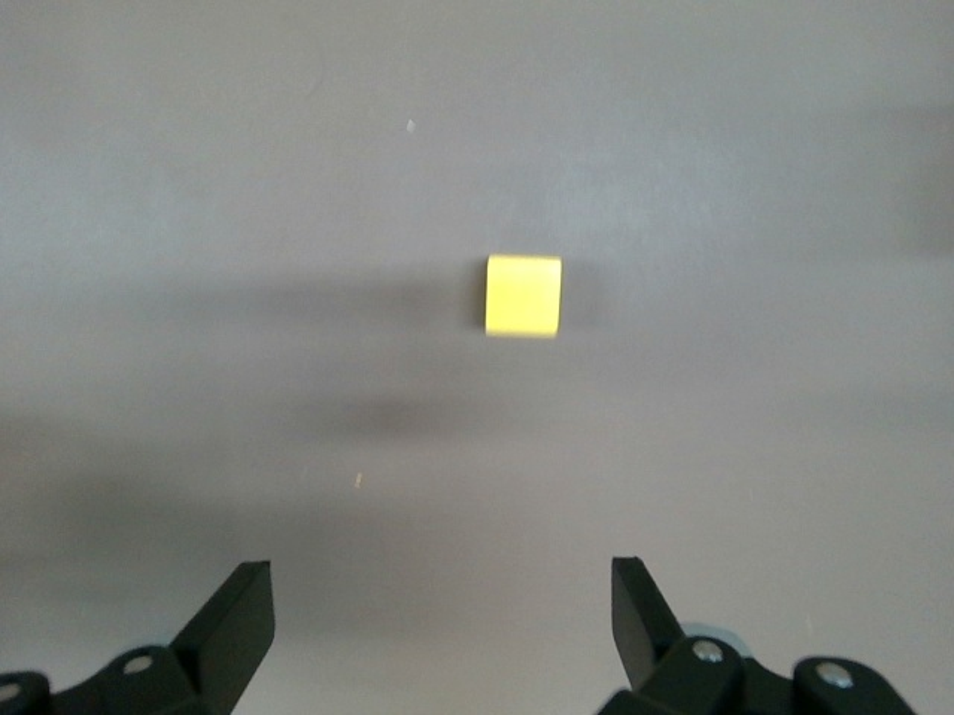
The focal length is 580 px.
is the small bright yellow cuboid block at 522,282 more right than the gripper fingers Yes.
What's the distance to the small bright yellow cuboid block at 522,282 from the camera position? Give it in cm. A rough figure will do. The small bright yellow cuboid block at 522,282 lies at roughly 39cm from the camera.
